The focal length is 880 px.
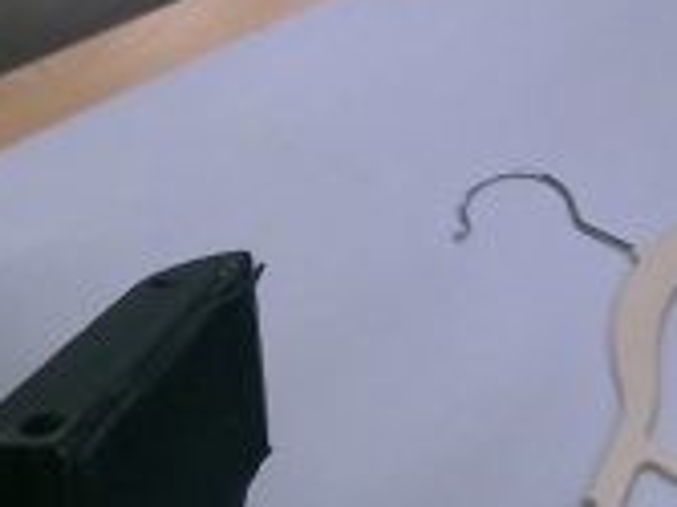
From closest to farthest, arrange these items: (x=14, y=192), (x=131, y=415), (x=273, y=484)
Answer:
(x=131, y=415)
(x=273, y=484)
(x=14, y=192)

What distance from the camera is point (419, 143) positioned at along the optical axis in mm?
402

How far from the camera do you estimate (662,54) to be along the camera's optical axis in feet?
1.396

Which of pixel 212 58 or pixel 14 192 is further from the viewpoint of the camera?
pixel 212 58

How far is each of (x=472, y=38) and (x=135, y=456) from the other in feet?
1.353

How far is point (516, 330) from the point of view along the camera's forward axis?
0.318 m

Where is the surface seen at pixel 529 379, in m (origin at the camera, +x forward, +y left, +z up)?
(0.301, -0.067, -0.044)

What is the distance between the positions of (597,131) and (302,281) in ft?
0.499

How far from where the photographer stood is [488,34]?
459 millimetres

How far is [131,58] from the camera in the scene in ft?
1.705

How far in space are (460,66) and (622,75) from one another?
82 mm

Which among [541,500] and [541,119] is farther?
[541,119]

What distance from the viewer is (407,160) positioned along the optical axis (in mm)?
395

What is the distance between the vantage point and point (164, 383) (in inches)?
3.12

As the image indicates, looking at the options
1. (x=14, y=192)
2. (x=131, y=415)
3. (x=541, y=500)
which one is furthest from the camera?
(x=14, y=192)

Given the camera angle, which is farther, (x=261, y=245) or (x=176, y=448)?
(x=261, y=245)

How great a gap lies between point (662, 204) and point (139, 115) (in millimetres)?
250

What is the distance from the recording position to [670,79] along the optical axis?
0.410 meters

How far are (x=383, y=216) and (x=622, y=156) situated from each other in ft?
0.360

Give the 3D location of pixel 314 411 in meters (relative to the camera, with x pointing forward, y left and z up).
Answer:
(0.307, 0.007, -0.054)

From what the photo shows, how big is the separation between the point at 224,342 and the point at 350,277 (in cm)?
25.9

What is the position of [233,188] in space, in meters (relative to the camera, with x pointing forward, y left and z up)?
(0.398, 0.043, 0.028)

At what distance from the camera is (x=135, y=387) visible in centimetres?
7.6
